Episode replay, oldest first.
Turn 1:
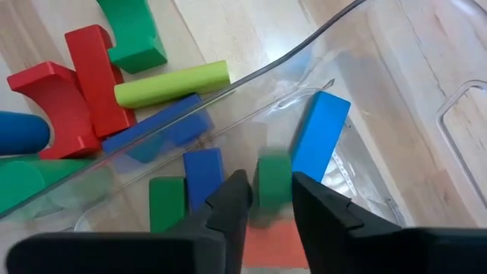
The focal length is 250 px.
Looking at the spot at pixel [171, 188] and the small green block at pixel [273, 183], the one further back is the spot at pixel [171, 188].
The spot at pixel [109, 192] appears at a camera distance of 18.2 centimetres.
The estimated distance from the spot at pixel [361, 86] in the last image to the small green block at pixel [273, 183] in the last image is 12.4 centimetres.
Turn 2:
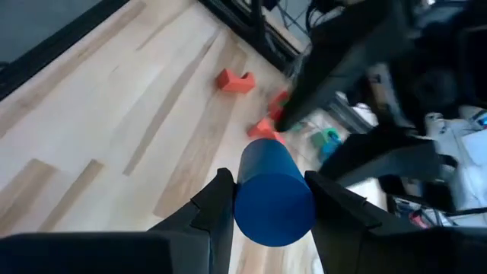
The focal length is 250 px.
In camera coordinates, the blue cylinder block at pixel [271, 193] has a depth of 8.7 centimetres.
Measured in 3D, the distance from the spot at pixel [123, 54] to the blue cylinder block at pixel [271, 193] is 34.2 centimetres.
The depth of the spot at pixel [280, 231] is 9.0 centimetres.
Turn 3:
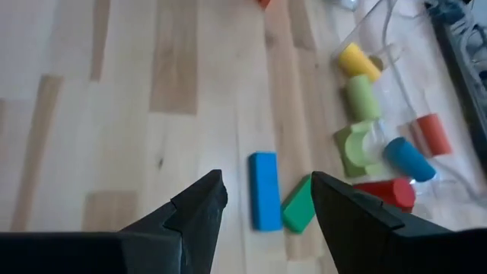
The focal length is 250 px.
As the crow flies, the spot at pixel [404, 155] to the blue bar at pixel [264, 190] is 19.9 centimetres.
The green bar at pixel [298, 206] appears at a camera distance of 24.5 centimetres.
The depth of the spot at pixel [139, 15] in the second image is 38.5 centimetres.
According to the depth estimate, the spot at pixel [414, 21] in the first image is 18.2 centimetres from the camera.
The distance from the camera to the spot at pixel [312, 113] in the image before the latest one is 12.3 centimetres.
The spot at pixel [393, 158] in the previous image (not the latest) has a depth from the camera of 14.2 centimetres.
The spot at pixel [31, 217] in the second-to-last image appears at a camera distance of 22.1 centimetres.
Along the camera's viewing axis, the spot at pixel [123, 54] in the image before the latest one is 34.1 centimetres out.
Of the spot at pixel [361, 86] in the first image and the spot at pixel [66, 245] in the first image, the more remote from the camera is the spot at pixel [361, 86] in the first image.
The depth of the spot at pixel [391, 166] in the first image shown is 18.4 centimetres.
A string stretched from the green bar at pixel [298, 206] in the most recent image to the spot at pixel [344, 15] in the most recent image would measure 33.3 centimetres.
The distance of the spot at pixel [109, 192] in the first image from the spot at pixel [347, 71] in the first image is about 20.0 centimetres.
